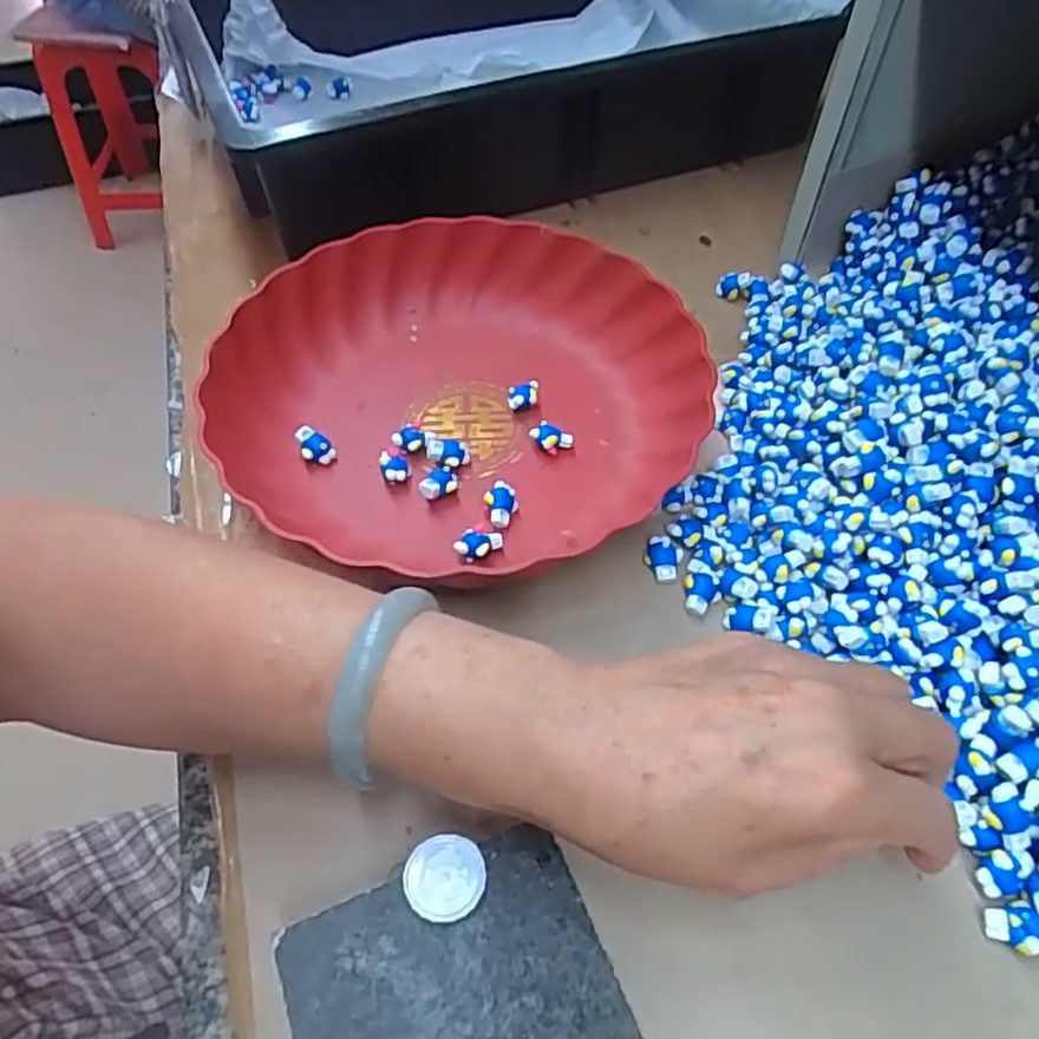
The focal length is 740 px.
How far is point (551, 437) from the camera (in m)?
0.381
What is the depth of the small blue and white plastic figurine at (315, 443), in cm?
38.1
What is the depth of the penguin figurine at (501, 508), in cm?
36.2
